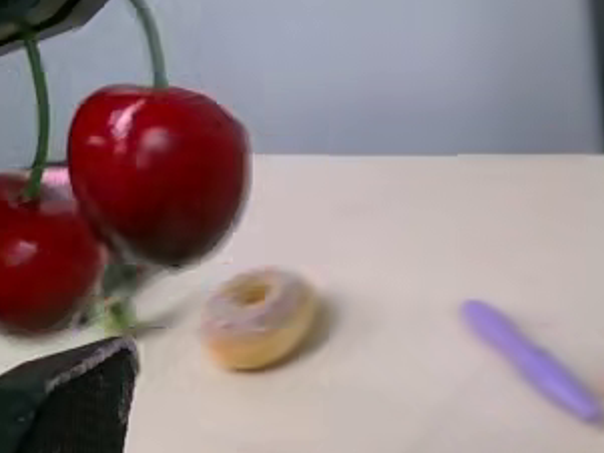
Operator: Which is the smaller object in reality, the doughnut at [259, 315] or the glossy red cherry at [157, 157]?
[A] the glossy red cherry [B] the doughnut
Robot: A
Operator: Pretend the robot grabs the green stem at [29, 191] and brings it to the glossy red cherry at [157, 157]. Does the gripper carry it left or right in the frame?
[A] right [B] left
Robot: A
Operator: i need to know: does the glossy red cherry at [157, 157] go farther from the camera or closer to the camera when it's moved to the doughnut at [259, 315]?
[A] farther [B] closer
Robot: A
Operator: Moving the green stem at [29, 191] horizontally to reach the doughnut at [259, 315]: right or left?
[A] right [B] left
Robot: A
